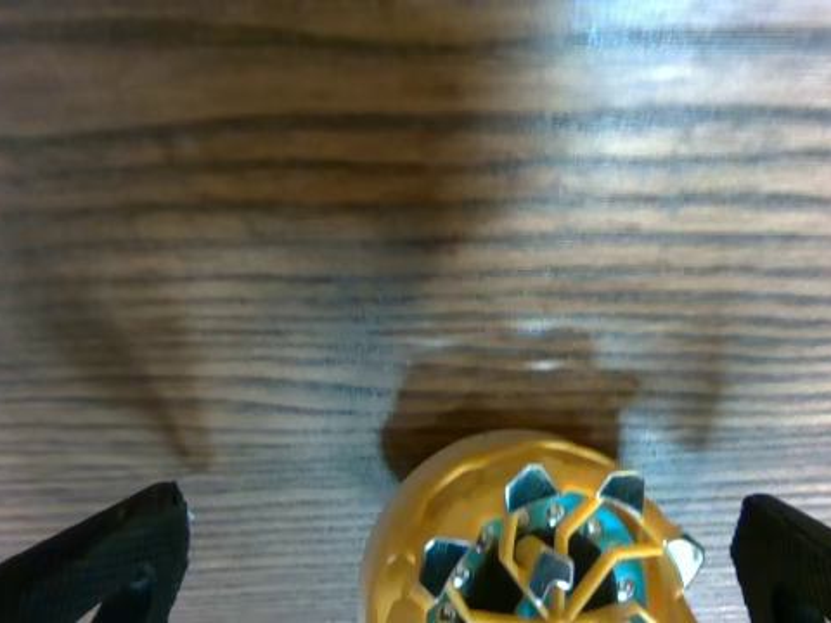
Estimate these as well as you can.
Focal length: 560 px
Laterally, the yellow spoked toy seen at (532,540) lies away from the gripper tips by 0.01 m right.
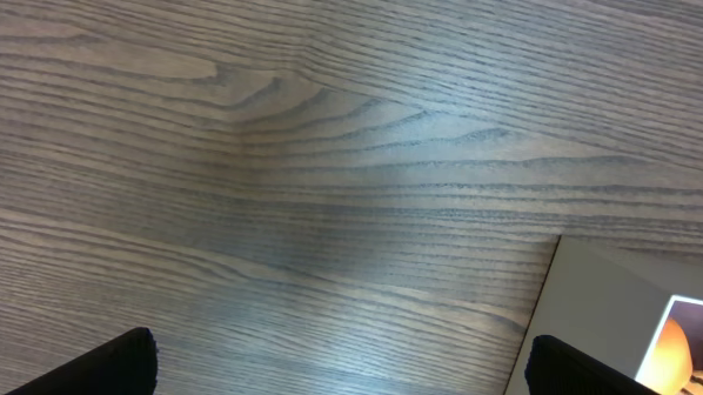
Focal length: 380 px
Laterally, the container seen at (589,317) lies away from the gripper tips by 0.14 m right.
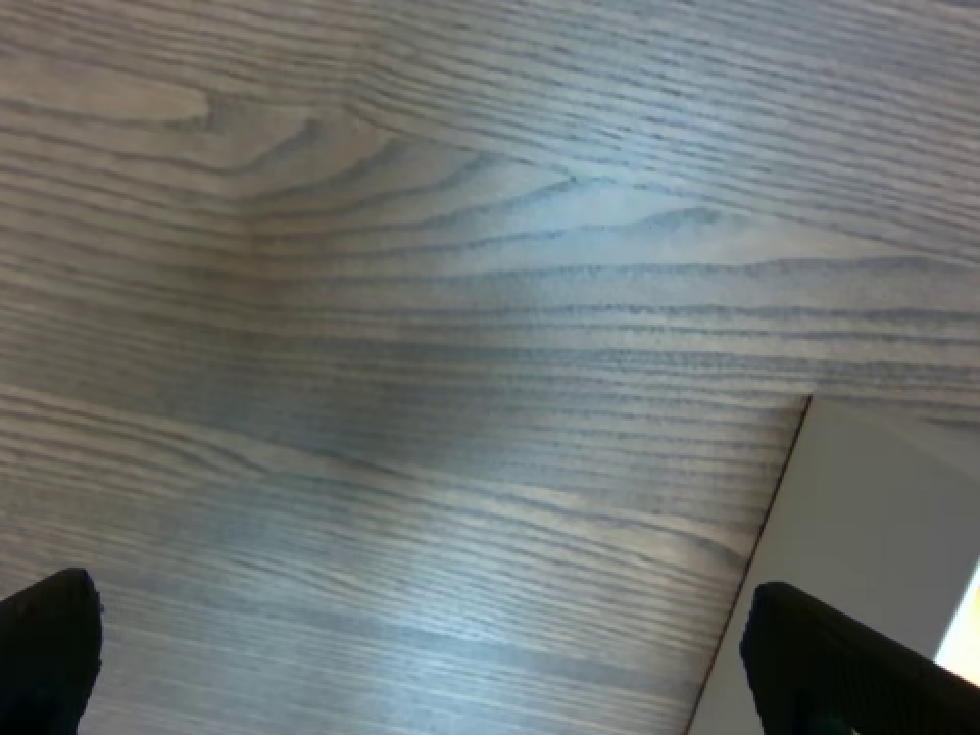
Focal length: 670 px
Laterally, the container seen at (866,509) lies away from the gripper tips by 0.14 m right.
